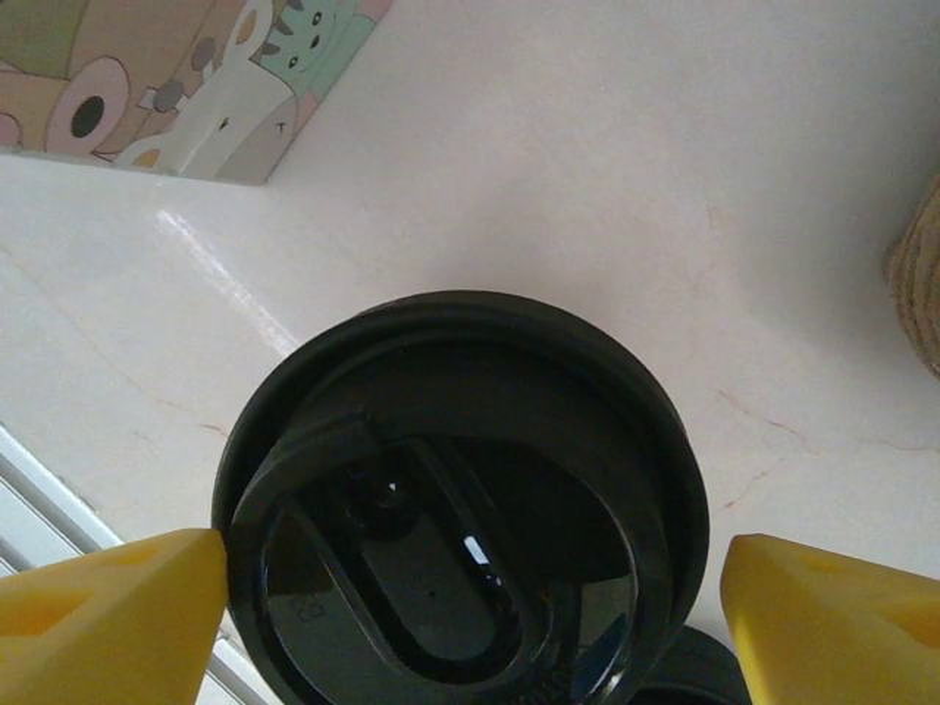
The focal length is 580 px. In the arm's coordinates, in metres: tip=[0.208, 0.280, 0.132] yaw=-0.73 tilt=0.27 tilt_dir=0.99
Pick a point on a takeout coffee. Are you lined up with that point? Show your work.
Takeout coffee: pixel (463, 507)
Where the gripper would land: (475, 558)
Gap right in the image ≈ -0.001 m
Gap up in the image ≈ 0.014 m
Image right, in the arm's axes = (cos(yaw), sin(yaw)) = (cos(-0.73), sin(-0.73)) = (0.745, -0.667)
Image up, in the arm's axes = (-sin(yaw), cos(yaw)) = (0.667, 0.745)
Move = gap right × image right + gap up × image up = -0.001 × (0.745, -0.667) + 0.014 × (0.667, 0.745) = (0.009, 0.011) m
Goal = tip + move = (0.208, 0.280) + (0.009, 0.011) = (0.217, 0.291) m
Distance to move = √(0.009² + 0.011²) = 0.014 m
Lined up (within 0.02 m)? 0.014 < 0.02, so yes
